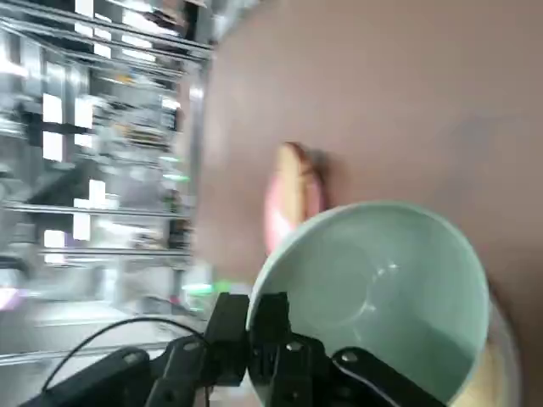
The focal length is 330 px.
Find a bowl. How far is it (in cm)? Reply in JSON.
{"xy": [383, 279], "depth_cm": 18.2}
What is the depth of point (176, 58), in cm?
251.6
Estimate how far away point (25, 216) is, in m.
2.735
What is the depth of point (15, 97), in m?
2.998
